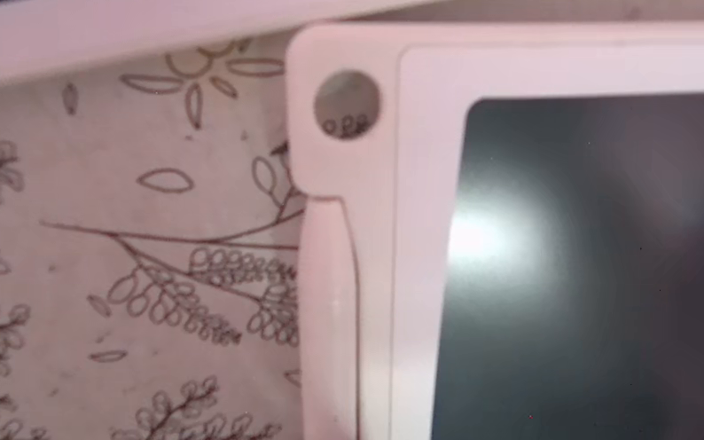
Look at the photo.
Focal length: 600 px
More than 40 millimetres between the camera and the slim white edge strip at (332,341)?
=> yes
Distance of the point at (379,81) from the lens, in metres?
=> Approximately 0.069 metres.
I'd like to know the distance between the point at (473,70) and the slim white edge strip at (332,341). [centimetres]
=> Looks like 3.9 centimetres.
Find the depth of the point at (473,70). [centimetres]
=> 6.9 centimetres, roughly.
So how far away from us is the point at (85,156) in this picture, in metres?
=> Maybe 0.072 metres.
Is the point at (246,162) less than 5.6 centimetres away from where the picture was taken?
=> no
